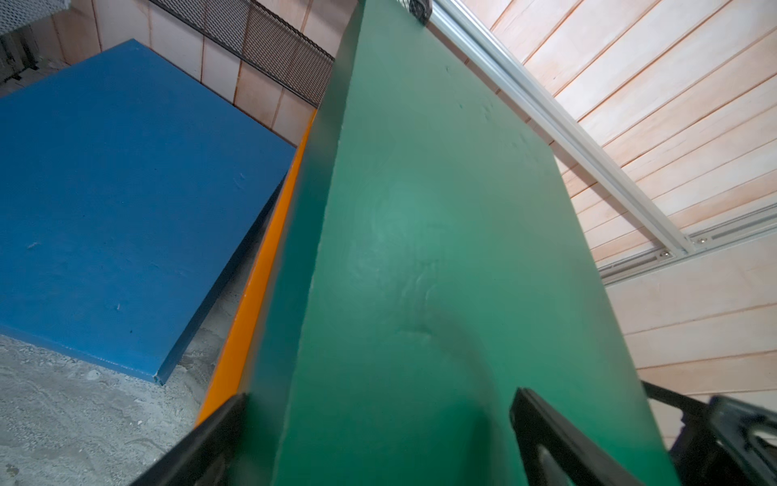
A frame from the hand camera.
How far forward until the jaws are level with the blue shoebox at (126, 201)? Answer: 211 mm.
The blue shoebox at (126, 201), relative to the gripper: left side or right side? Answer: Left.
